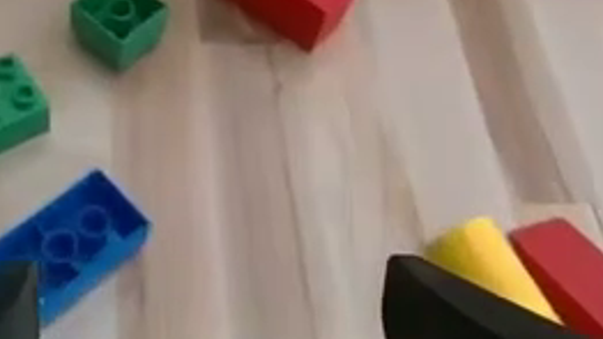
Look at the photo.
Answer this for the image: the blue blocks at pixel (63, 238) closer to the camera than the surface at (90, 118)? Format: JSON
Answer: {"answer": true}
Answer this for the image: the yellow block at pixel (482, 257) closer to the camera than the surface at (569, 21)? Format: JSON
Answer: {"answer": true}
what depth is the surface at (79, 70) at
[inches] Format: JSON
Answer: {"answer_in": 12.9}
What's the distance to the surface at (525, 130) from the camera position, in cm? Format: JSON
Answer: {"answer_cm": 37.8}
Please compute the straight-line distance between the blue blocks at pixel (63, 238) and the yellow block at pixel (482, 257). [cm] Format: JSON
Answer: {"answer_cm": 15.9}
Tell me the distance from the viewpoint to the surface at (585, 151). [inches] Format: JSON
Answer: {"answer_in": 15.0}
